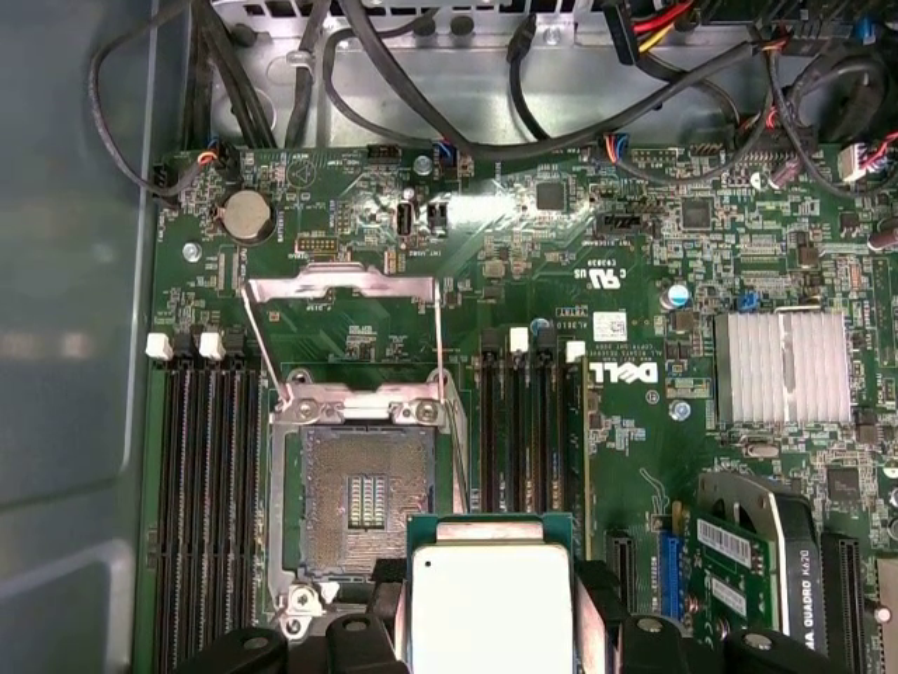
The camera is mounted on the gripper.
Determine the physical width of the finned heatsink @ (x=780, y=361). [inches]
Best guess: 1.8 inches.
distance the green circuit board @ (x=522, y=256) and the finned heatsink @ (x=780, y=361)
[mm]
104 millimeters or so.
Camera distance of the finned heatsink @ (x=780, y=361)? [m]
Its depth is about 0.206 meters.
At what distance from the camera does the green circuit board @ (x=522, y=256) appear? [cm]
It's about 22.2 centimeters away.
